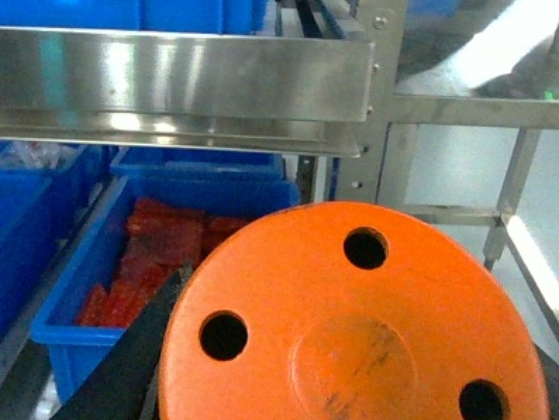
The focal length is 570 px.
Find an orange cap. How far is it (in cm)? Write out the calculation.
Location: (342, 347)
Opposite edges: (165, 343), (532, 343)
Size in pixels = 532 - 165 = 367 px
True size ≈ 4.4 cm
Distance = focal length × true size / size in pixels = 570 × 4.4 / 367 = 6.8 cm
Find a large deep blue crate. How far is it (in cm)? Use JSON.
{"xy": [76, 347], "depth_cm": 71.6}
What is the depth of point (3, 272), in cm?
91.2
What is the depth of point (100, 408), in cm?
6.5
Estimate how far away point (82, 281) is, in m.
0.851
